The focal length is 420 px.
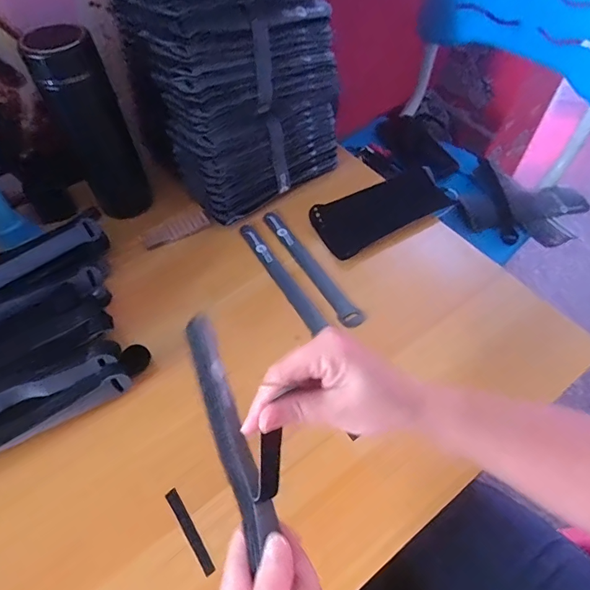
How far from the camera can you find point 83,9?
0.527 metres

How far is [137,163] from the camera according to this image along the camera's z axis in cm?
54.5

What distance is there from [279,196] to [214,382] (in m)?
0.367

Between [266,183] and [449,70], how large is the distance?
849 millimetres

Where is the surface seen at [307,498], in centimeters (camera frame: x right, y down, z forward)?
(1.1, 18.0, 37.0)

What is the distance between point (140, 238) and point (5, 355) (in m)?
0.201

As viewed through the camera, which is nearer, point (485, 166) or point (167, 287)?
point (167, 287)

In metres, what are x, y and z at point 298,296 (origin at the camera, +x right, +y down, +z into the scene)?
(0.004, 0.002, 0.488)

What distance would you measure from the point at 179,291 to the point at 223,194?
131 millimetres

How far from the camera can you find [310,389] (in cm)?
27.2

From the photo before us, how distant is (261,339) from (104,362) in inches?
6.20

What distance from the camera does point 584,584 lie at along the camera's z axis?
392 mm

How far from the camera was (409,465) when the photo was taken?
0.359m

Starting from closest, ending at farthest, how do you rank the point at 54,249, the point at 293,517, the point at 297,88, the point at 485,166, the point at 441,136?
1. the point at 293,517
2. the point at 54,249
3. the point at 297,88
4. the point at 485,166
5. the point at 441,136

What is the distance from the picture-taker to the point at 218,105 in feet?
1.539

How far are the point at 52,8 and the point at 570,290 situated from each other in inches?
57.86

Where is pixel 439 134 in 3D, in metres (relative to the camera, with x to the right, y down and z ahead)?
(0.419, -0.466, 1.220)

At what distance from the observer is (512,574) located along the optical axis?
393 millimetres

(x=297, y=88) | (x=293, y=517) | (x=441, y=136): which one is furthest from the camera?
(x=441, y=136)

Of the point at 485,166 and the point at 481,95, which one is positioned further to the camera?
the point at 481,95

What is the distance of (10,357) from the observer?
1.391 feet

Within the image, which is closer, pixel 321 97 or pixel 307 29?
pixel 307 29

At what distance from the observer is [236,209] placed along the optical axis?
53.3 cm
